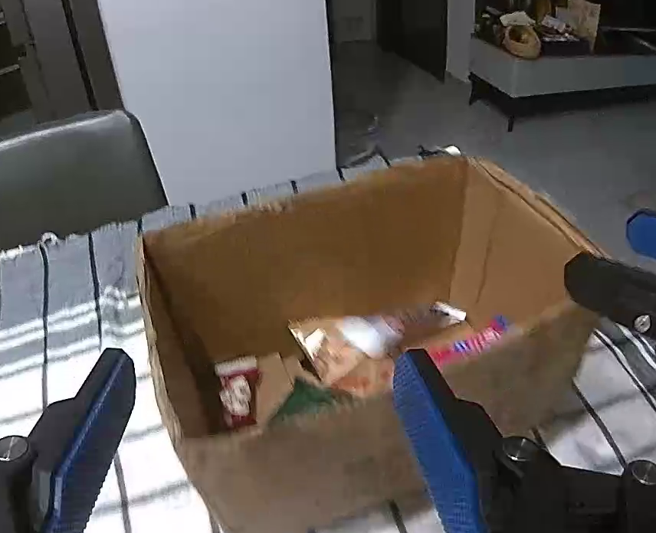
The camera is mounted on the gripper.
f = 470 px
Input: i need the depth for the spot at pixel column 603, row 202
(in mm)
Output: about 1740 millimetres
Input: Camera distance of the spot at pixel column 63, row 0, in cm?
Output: about 95.0 centimetres
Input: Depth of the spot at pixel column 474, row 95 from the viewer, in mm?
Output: about 2396 millimetres
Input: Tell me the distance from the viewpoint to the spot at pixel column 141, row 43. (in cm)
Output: about 105.2 centimetres
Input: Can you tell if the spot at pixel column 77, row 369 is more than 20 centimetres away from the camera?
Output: yes
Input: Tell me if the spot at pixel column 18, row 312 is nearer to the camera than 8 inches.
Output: no
